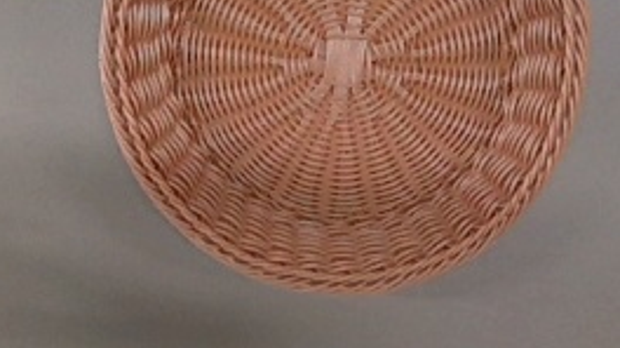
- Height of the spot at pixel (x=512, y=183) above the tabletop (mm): 50
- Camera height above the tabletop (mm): 618
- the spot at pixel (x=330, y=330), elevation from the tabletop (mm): 0
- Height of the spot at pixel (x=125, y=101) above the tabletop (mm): 55
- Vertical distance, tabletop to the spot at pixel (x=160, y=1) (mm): 29
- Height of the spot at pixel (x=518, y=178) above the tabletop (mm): 51
